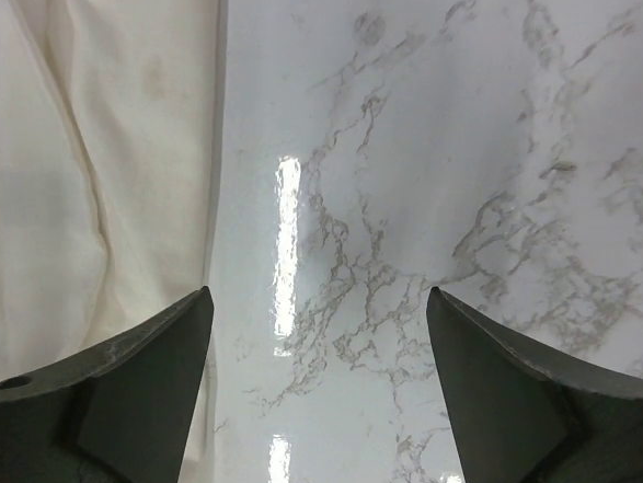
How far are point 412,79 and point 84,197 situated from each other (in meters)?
0.177

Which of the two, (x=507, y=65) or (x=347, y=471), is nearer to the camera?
(x=507, y=65)

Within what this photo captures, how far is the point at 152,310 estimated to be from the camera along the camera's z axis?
229 millimetres

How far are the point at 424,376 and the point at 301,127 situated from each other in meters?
0.127

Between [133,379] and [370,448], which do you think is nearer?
[133,379]

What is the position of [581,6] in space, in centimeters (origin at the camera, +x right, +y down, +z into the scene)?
(9.6, -8.7, 15.6)

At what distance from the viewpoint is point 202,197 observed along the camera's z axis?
21.0cm

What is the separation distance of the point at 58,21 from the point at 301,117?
5.33 inches

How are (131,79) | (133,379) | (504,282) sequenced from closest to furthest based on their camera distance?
(133,379) → (504,282) → (131,79)

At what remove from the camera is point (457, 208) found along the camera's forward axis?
0.181 metres

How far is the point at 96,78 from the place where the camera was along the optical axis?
212 mm

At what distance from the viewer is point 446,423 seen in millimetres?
200

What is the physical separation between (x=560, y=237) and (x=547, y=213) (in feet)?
0.037

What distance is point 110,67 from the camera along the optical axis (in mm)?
209

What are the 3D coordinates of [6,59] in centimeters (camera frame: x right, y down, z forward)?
(-16.6, -9.5, 22.3)

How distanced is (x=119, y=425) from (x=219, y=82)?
0.158 meters

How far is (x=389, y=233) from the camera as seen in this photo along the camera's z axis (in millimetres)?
190

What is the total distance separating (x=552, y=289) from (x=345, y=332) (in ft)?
0.303

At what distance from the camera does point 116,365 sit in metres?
0.085

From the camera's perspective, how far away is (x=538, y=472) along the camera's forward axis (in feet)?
0.241

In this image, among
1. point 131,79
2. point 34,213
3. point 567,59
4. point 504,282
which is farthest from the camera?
point 34,213

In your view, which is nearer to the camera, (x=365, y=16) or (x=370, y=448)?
(x=365, y=16)

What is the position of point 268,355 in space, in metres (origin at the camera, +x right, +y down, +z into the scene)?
(-0.027, 0.058, 0.217)
